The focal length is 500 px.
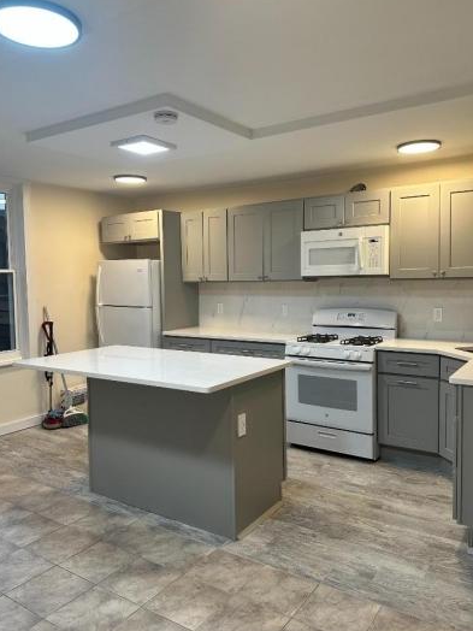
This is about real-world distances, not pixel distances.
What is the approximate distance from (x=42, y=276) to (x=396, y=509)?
151 inches

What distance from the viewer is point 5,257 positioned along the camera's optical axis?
15.7ft

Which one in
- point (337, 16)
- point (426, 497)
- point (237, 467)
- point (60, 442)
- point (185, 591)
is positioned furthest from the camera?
point (60, 442)

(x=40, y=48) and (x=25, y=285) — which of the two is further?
(x=25, y=285)

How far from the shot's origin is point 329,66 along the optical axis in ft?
7.58

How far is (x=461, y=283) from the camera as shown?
4075mm

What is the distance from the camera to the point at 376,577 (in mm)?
2394

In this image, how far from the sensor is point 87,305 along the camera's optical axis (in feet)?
17.8

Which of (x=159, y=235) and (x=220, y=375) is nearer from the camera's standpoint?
(x=220, y=375)

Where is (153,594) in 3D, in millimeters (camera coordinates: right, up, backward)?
(-375, -1257, -2249)

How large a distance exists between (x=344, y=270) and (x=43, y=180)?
2.97 meters

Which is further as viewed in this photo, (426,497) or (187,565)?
(426,497)

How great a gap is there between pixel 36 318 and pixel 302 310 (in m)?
2.64

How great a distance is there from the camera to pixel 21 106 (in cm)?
275

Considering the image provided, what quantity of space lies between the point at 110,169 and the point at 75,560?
3085 mm

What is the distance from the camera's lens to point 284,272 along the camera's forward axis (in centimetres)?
460

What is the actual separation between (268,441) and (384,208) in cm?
217

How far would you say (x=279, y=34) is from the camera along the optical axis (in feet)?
6.55

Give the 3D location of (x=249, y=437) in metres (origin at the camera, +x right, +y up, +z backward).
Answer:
(0.07, -0.69, -2.82)

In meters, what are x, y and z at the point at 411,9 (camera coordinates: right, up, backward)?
(0.64, 1.13, -1.82)

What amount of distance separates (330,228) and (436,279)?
0.97 m

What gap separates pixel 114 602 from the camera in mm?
2195

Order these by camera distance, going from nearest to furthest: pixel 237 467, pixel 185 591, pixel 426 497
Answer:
pixel 185 591, pixel 237 467, pixel 426 497
